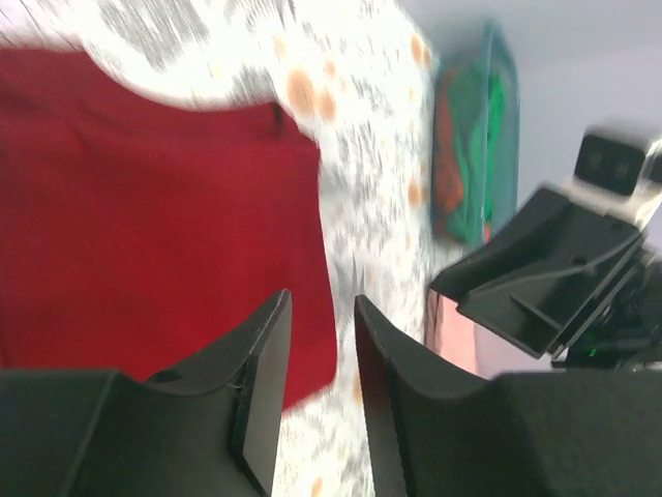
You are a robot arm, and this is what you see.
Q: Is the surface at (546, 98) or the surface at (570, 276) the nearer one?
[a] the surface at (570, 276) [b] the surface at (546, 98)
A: [a] the surface at (570, 276)
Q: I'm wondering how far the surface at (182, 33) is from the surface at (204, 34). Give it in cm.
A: 1.8 centimeters
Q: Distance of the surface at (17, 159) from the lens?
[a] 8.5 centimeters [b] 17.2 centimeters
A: [b] 17.2 centimeters
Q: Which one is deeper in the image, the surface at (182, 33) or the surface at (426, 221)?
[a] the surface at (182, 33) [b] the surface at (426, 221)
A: [b] the surface at (426, 221)
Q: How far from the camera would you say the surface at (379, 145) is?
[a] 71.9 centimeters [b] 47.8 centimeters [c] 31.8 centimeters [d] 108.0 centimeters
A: [b] 47.8 centimeters
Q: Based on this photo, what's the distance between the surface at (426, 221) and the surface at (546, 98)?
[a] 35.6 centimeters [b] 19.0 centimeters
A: [a] 35.6 centimeters
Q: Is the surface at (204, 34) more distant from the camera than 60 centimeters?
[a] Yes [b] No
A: [b] No
